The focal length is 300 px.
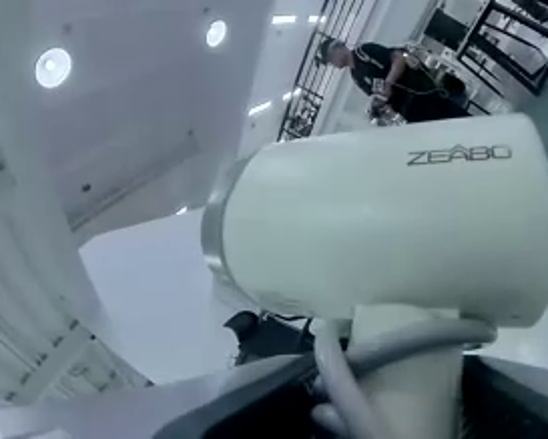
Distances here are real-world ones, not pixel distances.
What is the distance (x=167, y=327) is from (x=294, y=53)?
19.984 ft

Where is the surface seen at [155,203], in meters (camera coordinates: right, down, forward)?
(-3.043, -0.390, 8.137)

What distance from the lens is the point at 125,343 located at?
299.2cm

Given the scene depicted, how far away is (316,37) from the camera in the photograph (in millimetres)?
5993

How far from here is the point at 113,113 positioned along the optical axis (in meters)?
5.886

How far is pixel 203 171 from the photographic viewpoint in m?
8.840

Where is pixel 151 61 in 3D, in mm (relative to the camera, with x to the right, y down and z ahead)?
(-2541, -2977, 5761)

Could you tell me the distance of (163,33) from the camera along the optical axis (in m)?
5.507

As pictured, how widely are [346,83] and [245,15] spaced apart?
8.750 feet

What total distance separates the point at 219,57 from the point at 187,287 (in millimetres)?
5105

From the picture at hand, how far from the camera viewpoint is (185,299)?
3.820 m

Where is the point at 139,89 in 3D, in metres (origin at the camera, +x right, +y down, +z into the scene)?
(-2.794, -2.498, 6.007)

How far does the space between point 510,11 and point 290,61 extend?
5.943 meters

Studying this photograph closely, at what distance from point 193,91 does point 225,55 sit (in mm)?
1071

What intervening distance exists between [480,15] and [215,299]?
13.265ft

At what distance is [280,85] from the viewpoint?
735.3cm

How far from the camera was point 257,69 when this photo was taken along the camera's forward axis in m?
7.353

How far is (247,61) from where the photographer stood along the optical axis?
22.963ft
